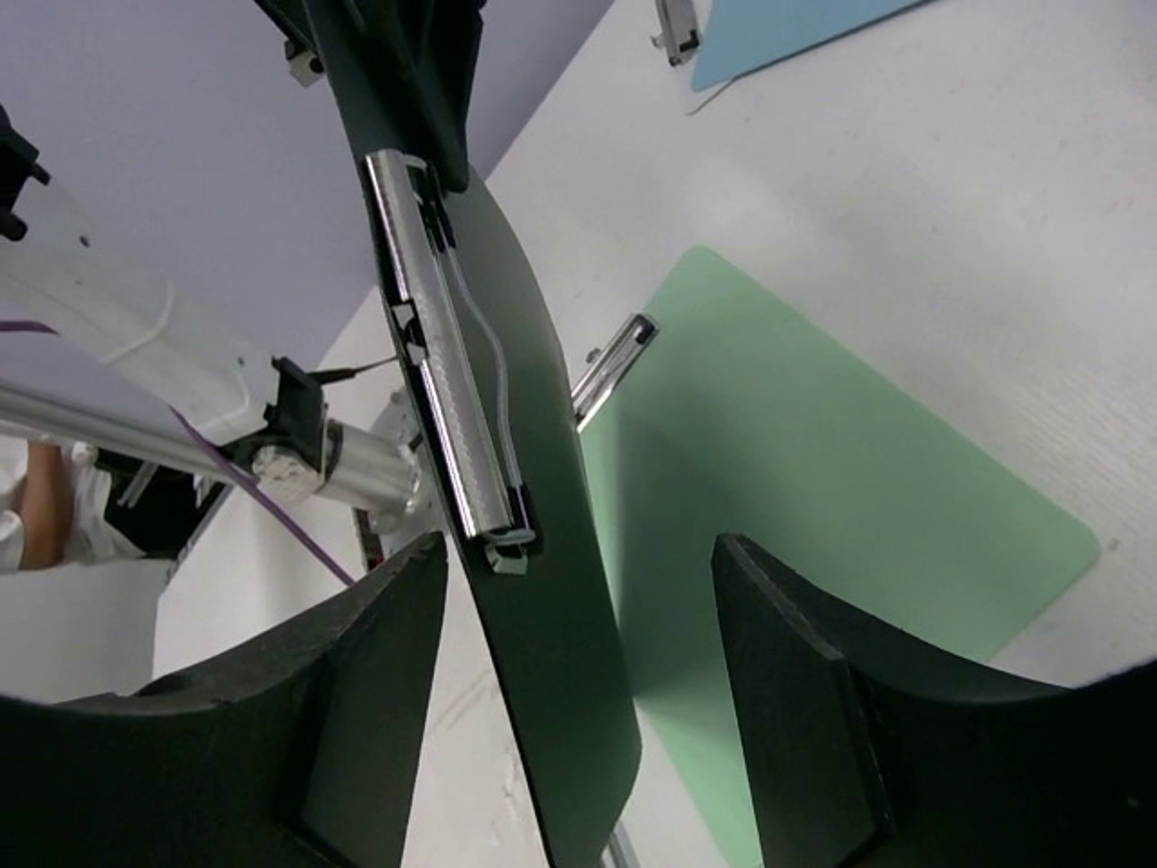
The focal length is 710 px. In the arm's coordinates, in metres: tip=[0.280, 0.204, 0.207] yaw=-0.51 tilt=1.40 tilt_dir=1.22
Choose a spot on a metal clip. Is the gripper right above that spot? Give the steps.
Metal clip: at (443, 362)
Spot straight below the gripper: (578, 550)
Error right in the picture: about 0.000 m
Error up in the picture: about 0.030 m
Picture right, in the arm's axes = (cos(yaw), sin(yaw)) = (cos(-0.51), sin(-0.51)) = (0.873, -0.488)
Picture up, in the arm's axes = (-sin(yaw), cos(yaw)) = (0.488, 0.873)
Move = error right * picture right + error up * picture up = 0.000 * (0.873, -0.488) + 0.030 * (0.488, 0.873) = (0.015, 0.026) m
Goal = tip + move = (0.280, 0.204) + (0.015, 0.026) = (0.295, 0.230) m
Distance to move = sqrt(0.015^2 + 0.026^2) = 0.030 m
Lined up (within 0.02 m)? 0.030 >= 0.02, so no
